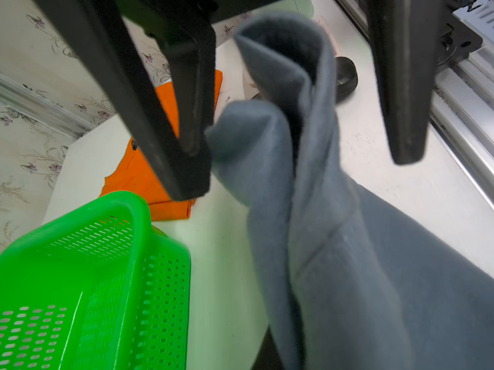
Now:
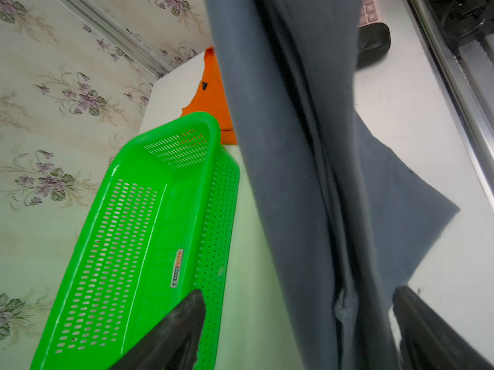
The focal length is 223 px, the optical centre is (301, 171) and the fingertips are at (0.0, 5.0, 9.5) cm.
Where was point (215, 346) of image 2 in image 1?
out of view
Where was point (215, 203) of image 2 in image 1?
[154, 319]
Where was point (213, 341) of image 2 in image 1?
out of view
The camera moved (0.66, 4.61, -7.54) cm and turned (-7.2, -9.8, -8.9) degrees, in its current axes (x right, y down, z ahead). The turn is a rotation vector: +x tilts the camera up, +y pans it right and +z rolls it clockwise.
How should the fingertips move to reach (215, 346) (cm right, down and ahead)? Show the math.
Same point in image 1: out of view, so can't triangulate
Depth by eye: about 27.9 cm
Right of the camera: about -10.7 cm
Down from the camera: about 20.5 cm
Offset = (right, down, depth) - fingertips = (-10.7, 20.5, 27.9) - (0.0, 5.0, 9.5) = (-10.7, 15.5, 18.4) cm
Is that point where the fingertips would close? no
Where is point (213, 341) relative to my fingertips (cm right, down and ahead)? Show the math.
Same point in image 1: out of view, so can't triangulate
Depth by eye: about 27.6 cm
Right of the camera: about -10.9 cm
Down from the camera: about 19.7 cm
Offset = (right, down, depth) - fingertips = (-10.9, 19.7, 27.6) - (0.0, 5.0, 9.5) = (-10.9, 14.7, 18.1) cm
Is that point where the fingertips would close? no
